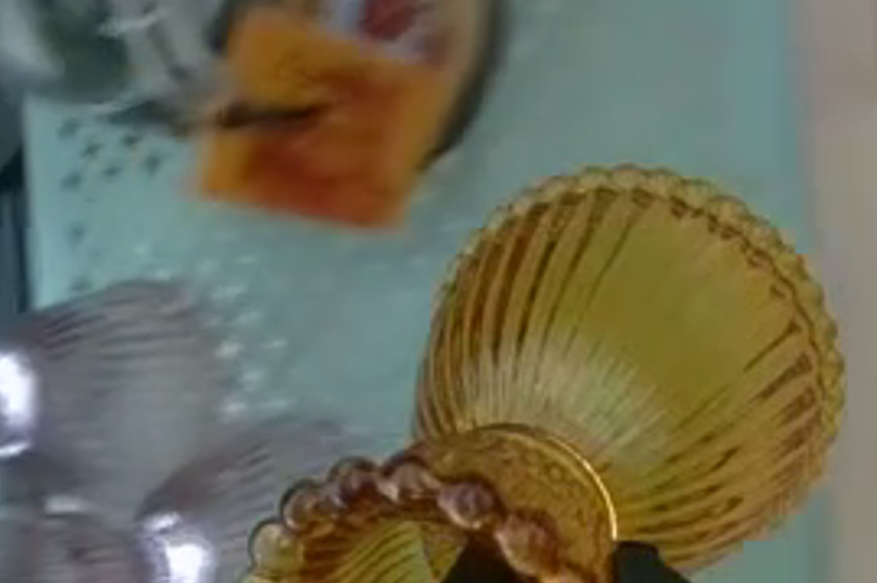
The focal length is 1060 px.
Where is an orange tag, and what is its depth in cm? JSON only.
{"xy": [327, 167], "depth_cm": 20.9}
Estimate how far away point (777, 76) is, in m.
0.252
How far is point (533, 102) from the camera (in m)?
0.268
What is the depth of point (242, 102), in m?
0.191
